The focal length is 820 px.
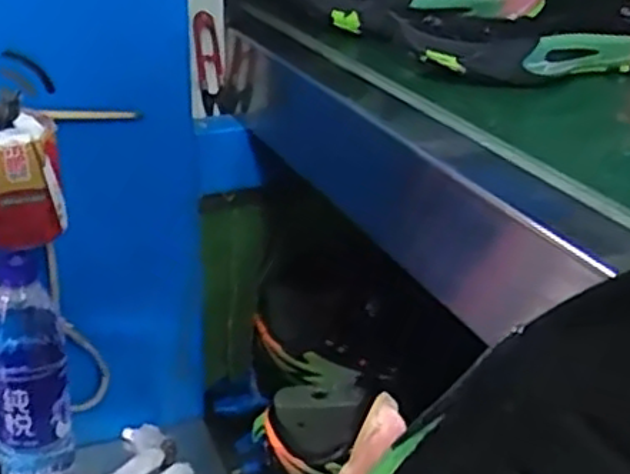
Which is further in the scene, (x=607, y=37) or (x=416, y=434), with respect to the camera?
(x=607, y=37)

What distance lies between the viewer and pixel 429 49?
1.853 ft

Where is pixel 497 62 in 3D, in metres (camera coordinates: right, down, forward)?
(0.124, -0.119, 0.563)

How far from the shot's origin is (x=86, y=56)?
2.421ft

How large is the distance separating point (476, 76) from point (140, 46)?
0.303m

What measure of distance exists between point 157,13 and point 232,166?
143 millimetres

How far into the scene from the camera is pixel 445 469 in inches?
7.76

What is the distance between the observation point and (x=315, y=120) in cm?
58.0

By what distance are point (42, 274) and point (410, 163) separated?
0.350 metres

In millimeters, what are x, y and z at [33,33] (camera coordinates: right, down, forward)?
(-262, -189, 757)

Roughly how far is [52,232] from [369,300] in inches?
13.64

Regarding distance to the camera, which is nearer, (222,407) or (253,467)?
(253,467)

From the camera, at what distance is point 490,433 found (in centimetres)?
19.3

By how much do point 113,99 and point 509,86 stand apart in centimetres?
35.5

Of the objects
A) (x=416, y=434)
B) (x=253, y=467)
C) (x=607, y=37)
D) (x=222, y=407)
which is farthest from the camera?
(x=222, y=407)

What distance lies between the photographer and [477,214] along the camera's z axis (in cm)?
42.2

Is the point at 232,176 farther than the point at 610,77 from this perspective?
Yes

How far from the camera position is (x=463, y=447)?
0.640ft

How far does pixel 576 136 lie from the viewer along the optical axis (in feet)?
2.025

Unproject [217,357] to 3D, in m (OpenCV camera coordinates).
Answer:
(-0.103, 0.128, 0.870)

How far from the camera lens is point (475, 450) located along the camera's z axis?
0.194 metres

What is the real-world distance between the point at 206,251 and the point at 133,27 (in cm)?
21.9

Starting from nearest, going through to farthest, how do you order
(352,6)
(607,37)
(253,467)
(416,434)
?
(416,434) < (607,37) < (352,6) < (253,467)
